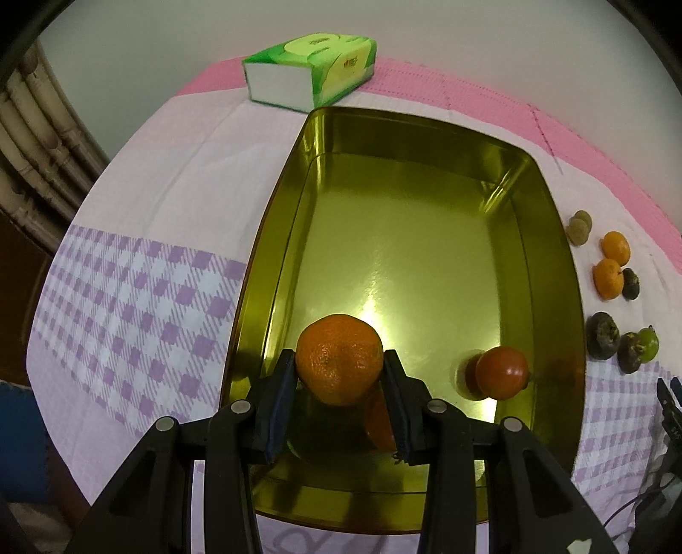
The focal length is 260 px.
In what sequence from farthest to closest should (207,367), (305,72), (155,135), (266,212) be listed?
1. (155,135)
2. (305,72)
3. (207,367)
4. (266,212)

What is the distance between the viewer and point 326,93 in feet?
0.68

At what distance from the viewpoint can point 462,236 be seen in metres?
0.17

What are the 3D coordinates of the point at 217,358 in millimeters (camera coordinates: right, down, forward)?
(-72, 39, 139)

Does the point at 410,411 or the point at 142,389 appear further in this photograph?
the point at 142,389

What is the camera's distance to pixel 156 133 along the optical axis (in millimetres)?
226

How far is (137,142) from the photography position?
224 millimetres

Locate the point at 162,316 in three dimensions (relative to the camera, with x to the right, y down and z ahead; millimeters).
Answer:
(-118, 17, 145)

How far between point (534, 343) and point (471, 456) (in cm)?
13.1

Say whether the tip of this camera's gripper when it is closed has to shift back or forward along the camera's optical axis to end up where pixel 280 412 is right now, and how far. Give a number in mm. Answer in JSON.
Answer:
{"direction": "back", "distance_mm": 50}

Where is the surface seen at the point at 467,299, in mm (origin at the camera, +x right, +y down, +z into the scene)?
(80, 5, 151)

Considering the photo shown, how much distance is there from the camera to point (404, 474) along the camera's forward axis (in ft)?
0.38

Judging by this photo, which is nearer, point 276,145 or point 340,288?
point 340,288

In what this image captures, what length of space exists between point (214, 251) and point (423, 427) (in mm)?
159

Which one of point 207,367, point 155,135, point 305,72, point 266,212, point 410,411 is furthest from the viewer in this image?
point 155,135

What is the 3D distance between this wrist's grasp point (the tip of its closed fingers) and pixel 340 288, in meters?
0.04

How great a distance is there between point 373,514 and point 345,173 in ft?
0.74

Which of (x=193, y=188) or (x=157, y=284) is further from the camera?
(x=193, y=188)

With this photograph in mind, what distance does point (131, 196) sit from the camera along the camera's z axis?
188mm

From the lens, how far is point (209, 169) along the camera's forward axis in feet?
0.63

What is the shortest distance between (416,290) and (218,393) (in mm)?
132

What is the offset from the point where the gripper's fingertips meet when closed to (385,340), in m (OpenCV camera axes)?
(0.026, -0.007, 0.012)

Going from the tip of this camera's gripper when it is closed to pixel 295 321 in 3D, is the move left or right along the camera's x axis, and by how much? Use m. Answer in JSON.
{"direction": "left", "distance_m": 0.024}

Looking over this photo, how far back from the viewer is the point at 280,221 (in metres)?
0.14

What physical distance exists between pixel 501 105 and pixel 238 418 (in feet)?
1.44

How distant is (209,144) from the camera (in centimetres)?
20.6

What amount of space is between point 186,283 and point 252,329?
3.00 inches
